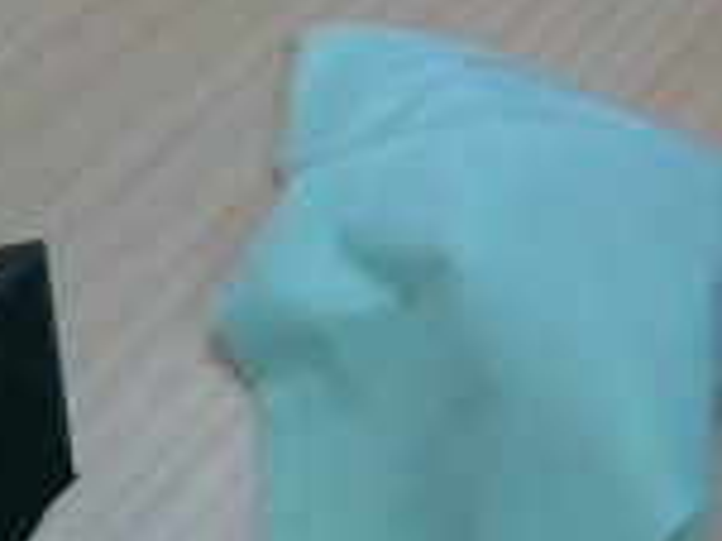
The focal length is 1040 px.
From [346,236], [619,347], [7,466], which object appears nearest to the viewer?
[7,466]

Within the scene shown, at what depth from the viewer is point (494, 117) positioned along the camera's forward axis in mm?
219

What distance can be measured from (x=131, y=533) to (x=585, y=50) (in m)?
0.165

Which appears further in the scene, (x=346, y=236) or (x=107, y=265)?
(x=107, y=265)

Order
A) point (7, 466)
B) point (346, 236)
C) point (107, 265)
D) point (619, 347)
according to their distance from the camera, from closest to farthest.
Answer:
1. point (7, 466)
2. point (619, 347)
3. point (346, 236)
4. point (107, 265)

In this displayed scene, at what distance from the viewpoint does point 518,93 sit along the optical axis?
233 mm

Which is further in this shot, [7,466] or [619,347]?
[619,347]

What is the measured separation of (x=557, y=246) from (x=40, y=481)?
0.110 metres

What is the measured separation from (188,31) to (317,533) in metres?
0.138

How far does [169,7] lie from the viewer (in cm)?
27.4

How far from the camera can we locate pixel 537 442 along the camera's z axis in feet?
0.527

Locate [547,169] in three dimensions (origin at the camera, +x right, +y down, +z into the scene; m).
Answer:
(0.036, -0.020, 0.198)

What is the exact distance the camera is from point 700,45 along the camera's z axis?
0.277 metres

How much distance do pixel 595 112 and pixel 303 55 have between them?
0.075 m

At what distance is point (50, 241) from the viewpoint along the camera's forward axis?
0.790ft

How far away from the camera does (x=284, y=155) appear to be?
0.248 metres

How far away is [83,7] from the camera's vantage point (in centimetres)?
27.3

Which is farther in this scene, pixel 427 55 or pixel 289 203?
pixel 427 55

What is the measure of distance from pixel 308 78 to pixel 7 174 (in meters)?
0.074

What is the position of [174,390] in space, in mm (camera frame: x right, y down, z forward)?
(-39, 25, 226)

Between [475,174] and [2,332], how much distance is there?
12.4cm

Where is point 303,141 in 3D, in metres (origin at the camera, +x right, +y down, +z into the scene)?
(-0.013, -0.031, 0.247)

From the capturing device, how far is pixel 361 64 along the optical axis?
0.828ft
